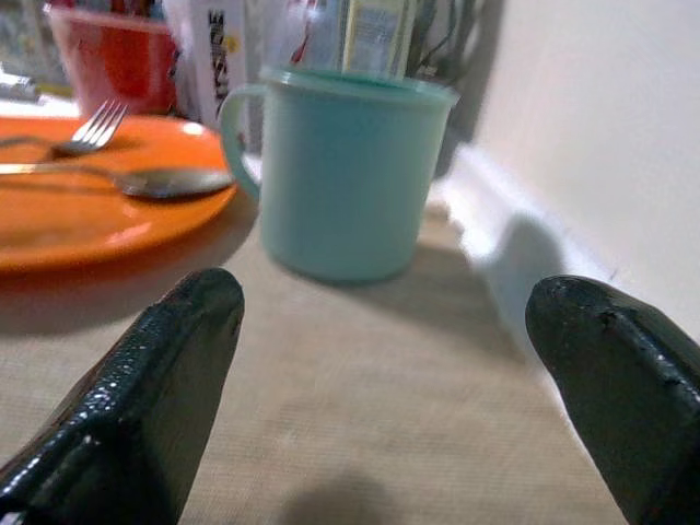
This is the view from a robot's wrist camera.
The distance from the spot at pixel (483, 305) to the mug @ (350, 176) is 3 in.
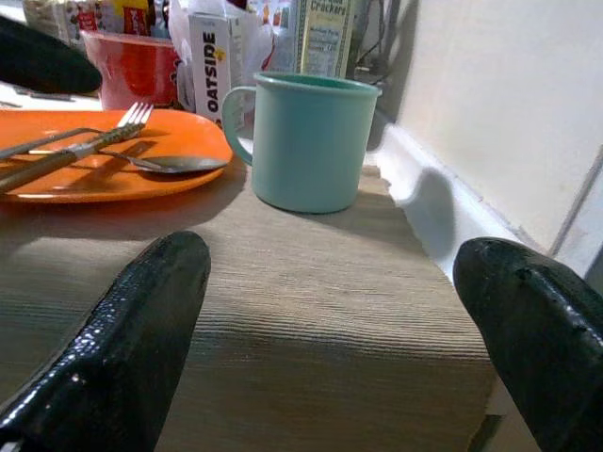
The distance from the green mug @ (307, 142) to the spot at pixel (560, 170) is 5 in.
